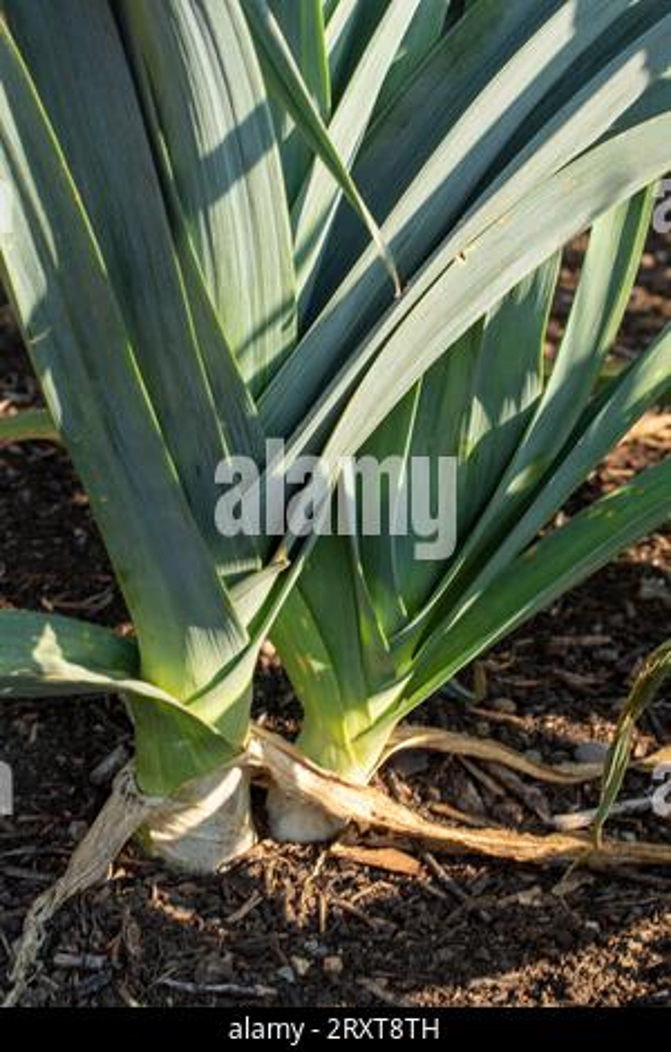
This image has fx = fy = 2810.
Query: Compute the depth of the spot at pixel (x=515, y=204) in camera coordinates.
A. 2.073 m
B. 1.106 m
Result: B.
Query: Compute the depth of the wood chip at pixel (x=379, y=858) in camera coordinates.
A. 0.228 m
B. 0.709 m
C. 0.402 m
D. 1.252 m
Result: D.
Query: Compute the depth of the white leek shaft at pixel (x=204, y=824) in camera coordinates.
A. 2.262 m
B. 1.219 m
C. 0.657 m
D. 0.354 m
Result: B.
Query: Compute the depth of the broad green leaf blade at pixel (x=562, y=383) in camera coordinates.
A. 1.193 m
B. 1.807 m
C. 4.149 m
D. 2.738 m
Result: A.
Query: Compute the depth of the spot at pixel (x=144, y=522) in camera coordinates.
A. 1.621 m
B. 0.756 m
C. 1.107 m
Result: C.
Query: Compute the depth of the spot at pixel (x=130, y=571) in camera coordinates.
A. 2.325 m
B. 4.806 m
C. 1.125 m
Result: C.
